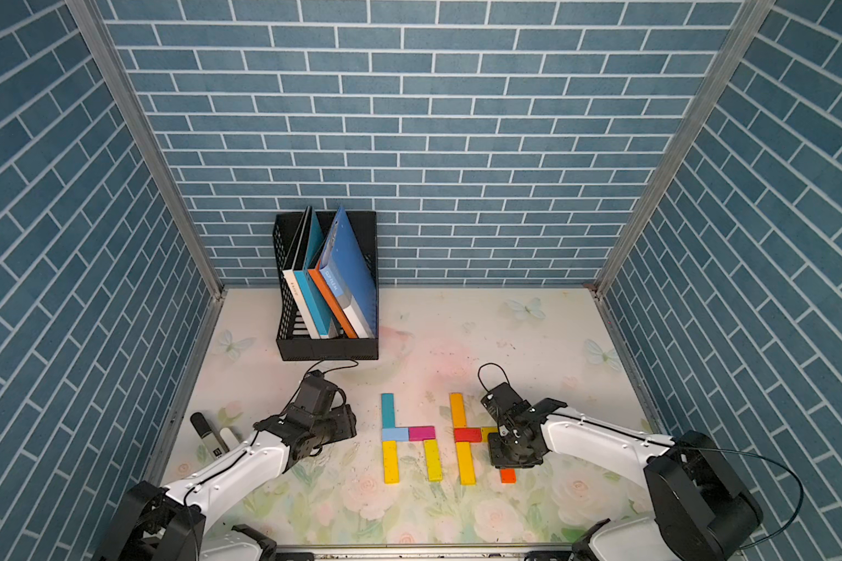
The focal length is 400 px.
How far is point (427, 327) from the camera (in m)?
1.145
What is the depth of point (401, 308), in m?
1.200
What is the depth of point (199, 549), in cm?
44.0
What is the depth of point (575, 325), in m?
1.161
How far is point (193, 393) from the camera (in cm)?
100.5
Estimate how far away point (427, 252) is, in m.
1.179
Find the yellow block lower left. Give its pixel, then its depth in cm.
(433, 465), 88.5 cm
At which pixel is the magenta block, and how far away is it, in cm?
(415, 433), 92.0 cm
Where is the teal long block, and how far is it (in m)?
(388, 407), 0.981 m
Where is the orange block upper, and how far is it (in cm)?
(457, 406), 98.0 cm
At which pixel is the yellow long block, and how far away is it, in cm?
(390, 455), 89.8 cm
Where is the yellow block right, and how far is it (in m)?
(465, 459), 0.895 m
